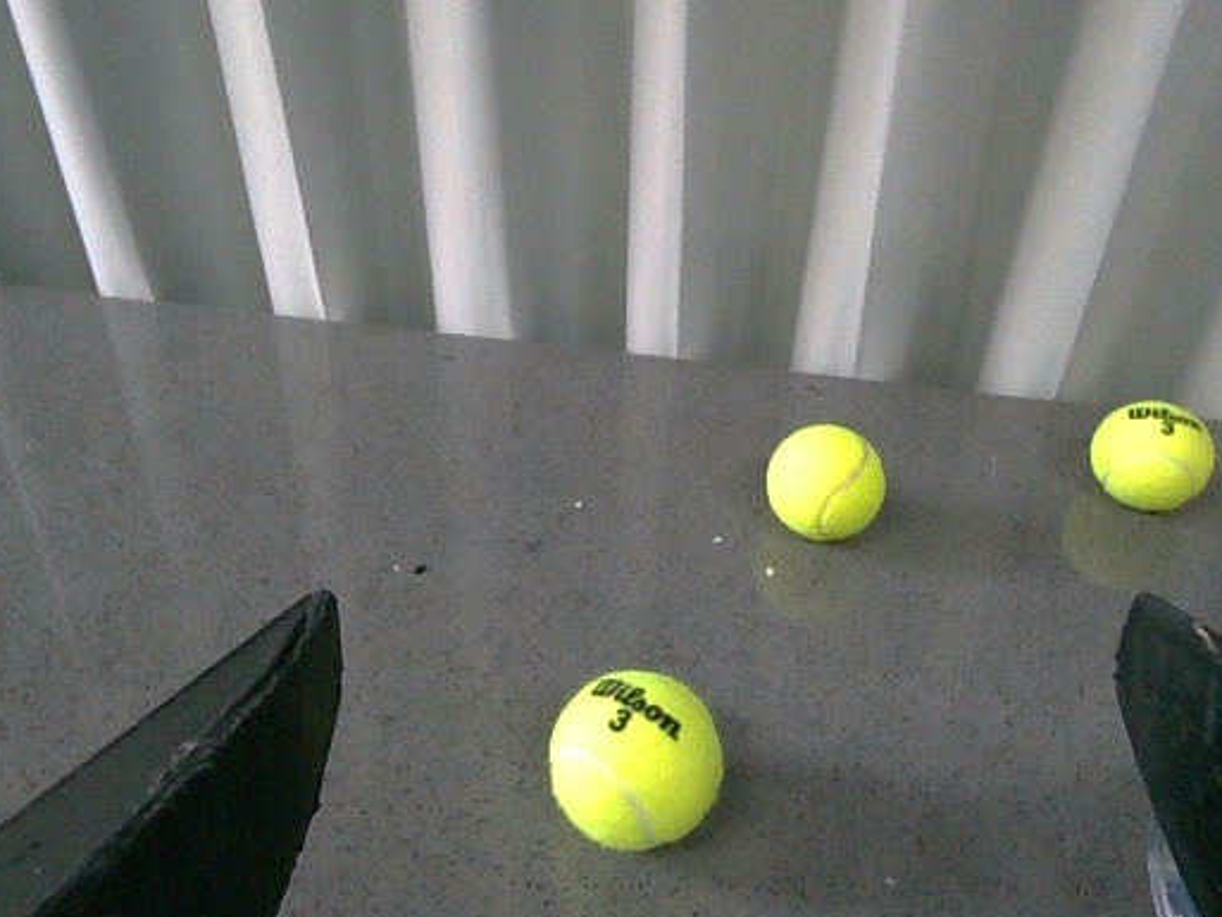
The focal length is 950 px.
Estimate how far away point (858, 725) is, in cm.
43.9
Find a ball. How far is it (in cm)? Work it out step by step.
Pixel: (639, 765)
Endpoints: (636, 672), (636, 849)
Size in pixels = 849 - 672 = 177 px
True size ≈ 6.5 cm
Distance = focal length × true size / size in pixels = 950 × 6.5 / 177 = 34.9 cm
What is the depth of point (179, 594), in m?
0.498
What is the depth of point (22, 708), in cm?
42.7
